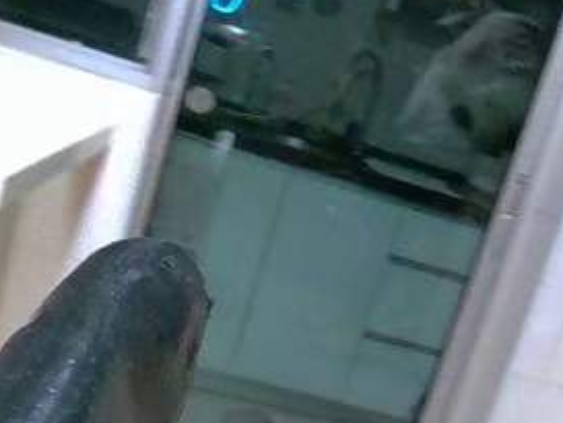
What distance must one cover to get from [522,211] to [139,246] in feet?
4.078

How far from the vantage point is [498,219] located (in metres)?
1.299

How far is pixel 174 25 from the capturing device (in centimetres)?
112.8

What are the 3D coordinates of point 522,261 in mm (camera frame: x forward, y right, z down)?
(1255, 363, 77)

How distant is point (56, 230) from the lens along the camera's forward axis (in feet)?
3.412

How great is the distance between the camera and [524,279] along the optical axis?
1241 millimetres

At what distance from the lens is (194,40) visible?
1.177 metres

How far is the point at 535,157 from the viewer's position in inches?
49.99

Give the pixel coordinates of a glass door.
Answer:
(316, 159)

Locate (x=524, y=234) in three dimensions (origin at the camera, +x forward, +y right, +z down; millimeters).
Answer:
(1271, 370, 37)

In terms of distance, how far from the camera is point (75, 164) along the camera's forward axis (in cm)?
95.2

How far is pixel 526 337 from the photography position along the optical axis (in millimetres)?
1211
